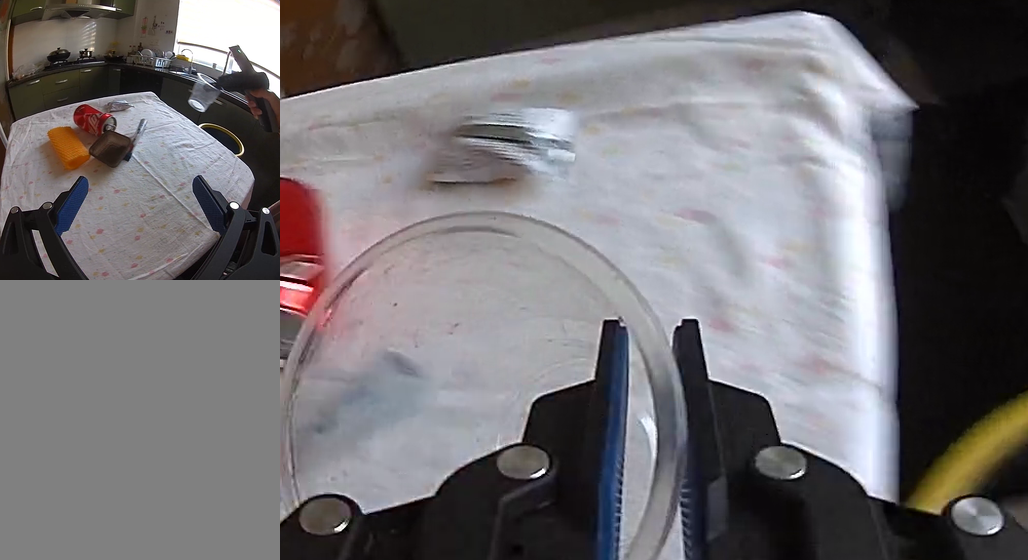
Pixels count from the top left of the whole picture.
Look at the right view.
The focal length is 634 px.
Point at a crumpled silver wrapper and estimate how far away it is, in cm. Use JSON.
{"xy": [508, 144], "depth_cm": 38.3}
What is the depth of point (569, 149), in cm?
39.6
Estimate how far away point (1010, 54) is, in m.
0.885
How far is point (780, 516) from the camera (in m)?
0.071
